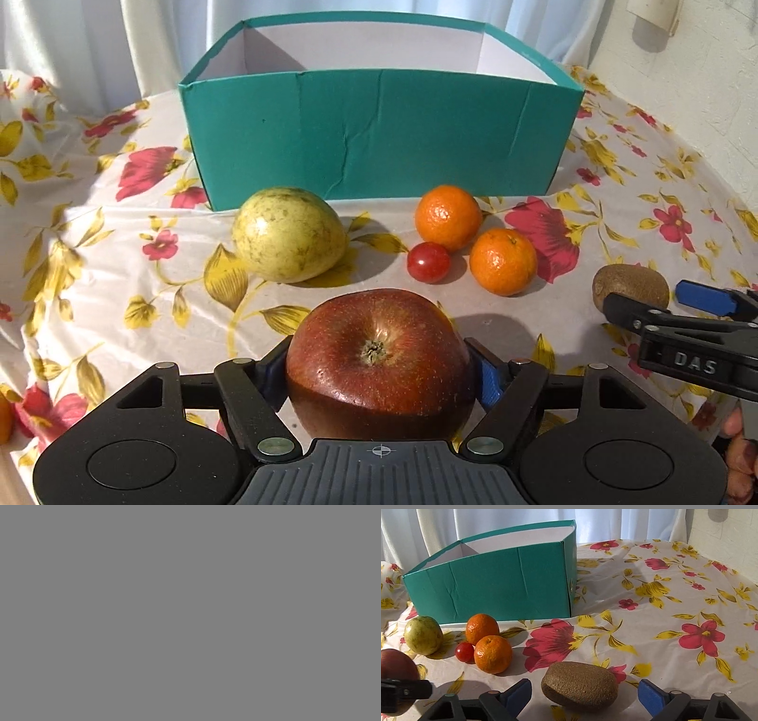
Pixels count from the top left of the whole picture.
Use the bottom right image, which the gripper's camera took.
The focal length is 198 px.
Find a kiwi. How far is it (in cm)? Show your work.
Location: (579, 686)
Edge pixels: (541, 680), (618, 694)
Size in the image = √((618 - 541)² + (694 - 680)²) = 78 px
Real size ≈ 6.5 cm
Depth = focal length · real size / size in the image = 198 · 6.5 / 78 = 16.5 cm
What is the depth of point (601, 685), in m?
0.152
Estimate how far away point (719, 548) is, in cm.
44.1
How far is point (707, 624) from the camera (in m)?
0.255
